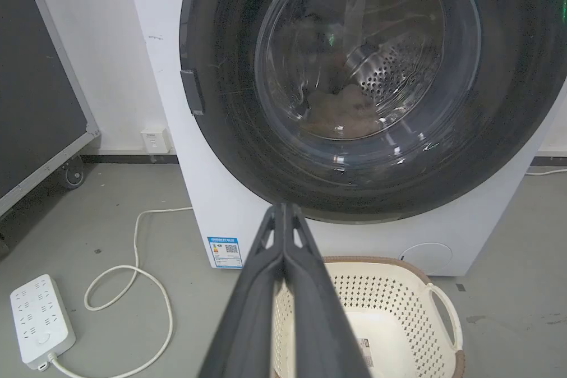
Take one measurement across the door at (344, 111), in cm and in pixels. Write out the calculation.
True size ≈ 47.5 cm
Edges: (192, 111), (548, 111)
Size in the image = 548 - 192 = 356 px
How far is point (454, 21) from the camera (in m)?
0.352
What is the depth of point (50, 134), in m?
0.879
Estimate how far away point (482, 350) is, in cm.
53.4
